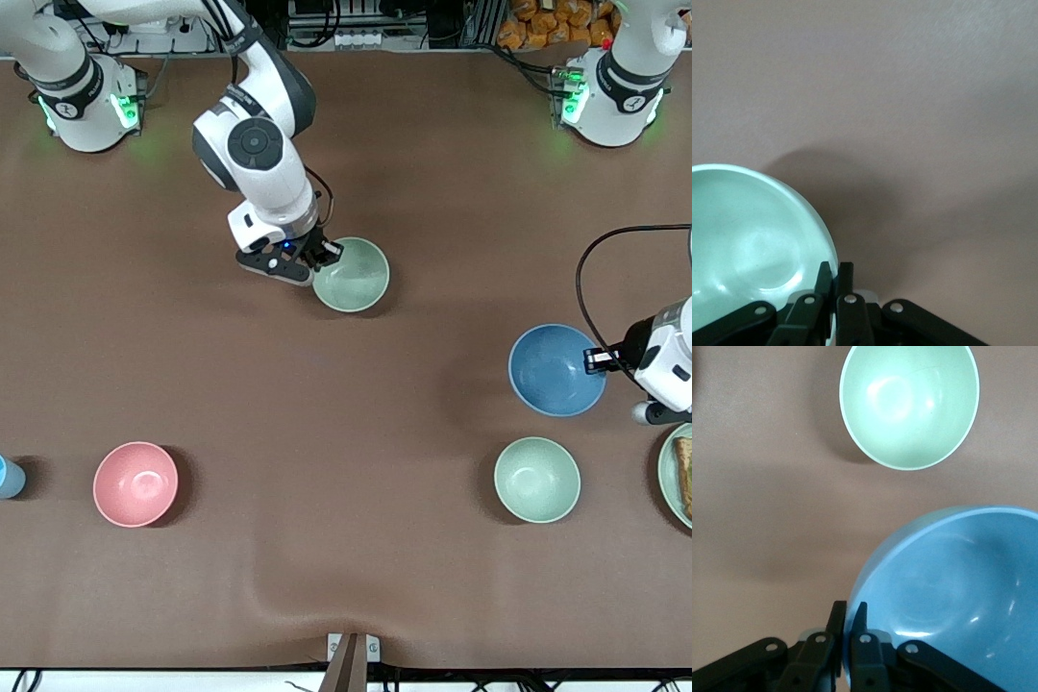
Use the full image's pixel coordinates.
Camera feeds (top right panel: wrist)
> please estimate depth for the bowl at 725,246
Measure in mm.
184
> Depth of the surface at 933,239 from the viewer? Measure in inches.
8.2
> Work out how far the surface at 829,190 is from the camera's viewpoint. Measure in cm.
20.8
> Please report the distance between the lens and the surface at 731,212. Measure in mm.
175
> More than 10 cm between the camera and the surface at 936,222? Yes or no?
Yes.
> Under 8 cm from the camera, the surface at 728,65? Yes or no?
No.
